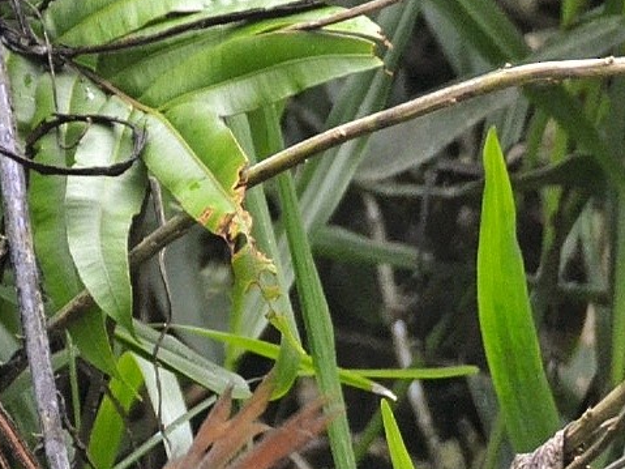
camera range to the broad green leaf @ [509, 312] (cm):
98.1
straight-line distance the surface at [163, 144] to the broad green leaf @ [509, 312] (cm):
14.6
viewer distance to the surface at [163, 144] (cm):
98.6
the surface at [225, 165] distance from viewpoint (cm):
97.0
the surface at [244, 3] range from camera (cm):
101.6
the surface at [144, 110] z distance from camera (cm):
100.5
